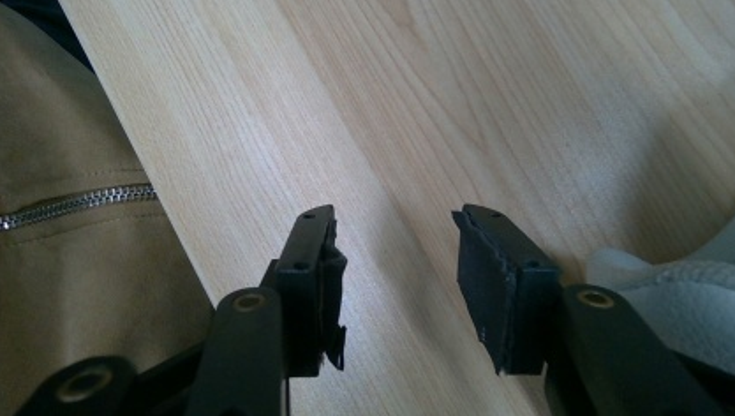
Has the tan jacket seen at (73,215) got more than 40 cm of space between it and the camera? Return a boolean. False
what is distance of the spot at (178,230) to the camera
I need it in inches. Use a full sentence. From the viewpoint of this photo, the spot at (178,230) is 6.2 in away.
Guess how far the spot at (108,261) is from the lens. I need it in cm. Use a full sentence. Along the camera's viewing axis, the spot at (108,261) is 16.2 cm out.
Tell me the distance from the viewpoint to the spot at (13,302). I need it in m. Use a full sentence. The camera sees the spot at (13,302) at a depth of 0.147 m.
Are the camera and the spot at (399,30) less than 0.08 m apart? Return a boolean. False
